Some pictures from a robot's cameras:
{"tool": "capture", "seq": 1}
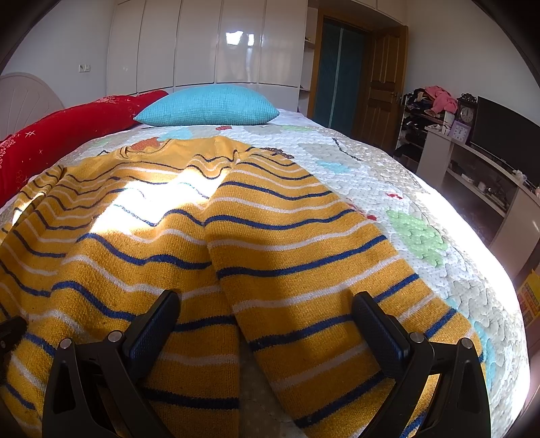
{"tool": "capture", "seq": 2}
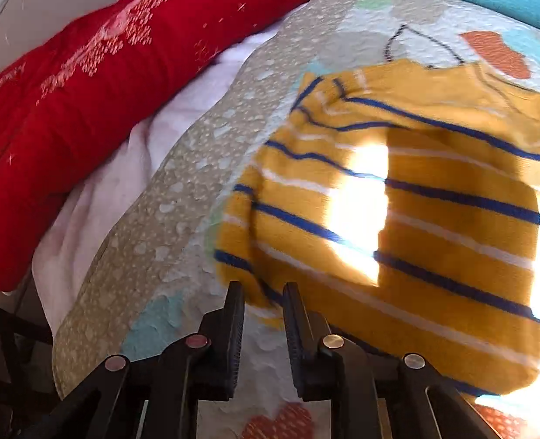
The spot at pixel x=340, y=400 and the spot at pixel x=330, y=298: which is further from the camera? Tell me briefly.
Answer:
Farther: the spot at pixel x=330, y=298
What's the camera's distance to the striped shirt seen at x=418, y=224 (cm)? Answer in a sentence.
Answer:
I'd estimate 11.1 cm.
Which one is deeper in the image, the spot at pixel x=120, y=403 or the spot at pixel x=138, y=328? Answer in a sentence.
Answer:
The spot at pixel x=138, y=328, it's more distant.
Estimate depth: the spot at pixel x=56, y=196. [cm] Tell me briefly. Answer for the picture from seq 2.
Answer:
Estimated at 29.3 cm.
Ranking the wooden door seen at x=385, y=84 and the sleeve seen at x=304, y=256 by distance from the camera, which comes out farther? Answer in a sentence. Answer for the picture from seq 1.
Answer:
The farther one is the wooden door.
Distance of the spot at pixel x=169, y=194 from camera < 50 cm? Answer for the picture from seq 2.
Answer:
yes
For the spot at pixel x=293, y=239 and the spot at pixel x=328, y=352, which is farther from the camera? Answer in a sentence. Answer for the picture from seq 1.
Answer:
The spot at pixel x=293, y=239 is the farther one.
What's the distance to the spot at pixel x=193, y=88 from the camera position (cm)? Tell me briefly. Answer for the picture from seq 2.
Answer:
Roughly 33.9 cm.
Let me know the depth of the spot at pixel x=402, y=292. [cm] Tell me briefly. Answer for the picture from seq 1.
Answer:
10.9 cm.
